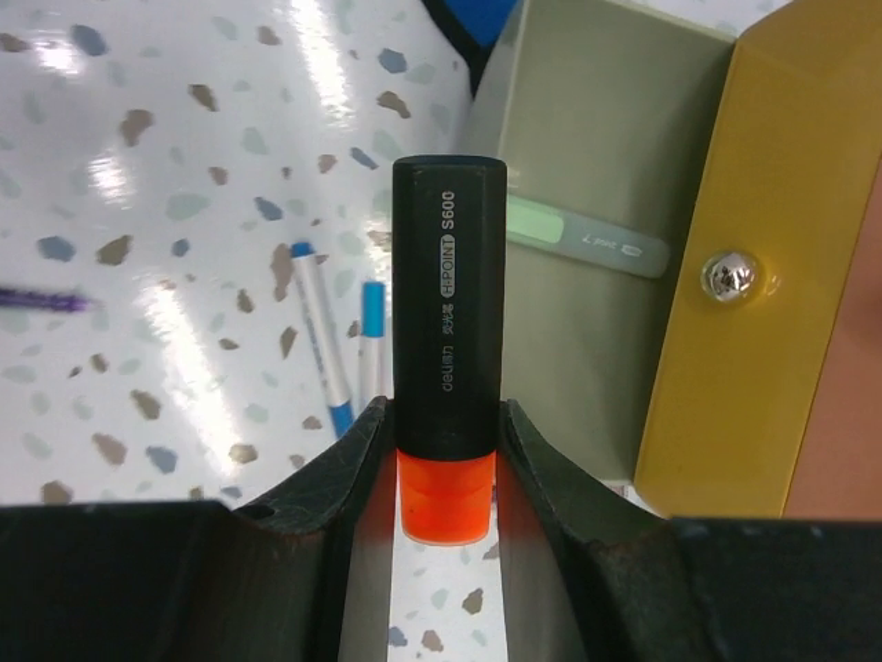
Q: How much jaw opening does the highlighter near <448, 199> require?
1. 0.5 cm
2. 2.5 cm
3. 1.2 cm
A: 2
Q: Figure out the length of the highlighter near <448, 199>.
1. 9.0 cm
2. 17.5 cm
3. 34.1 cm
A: 1
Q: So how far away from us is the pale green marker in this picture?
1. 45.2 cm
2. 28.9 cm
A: 2
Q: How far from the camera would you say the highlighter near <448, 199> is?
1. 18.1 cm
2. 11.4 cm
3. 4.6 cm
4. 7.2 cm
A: 2
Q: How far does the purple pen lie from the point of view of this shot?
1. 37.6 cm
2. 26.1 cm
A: 2
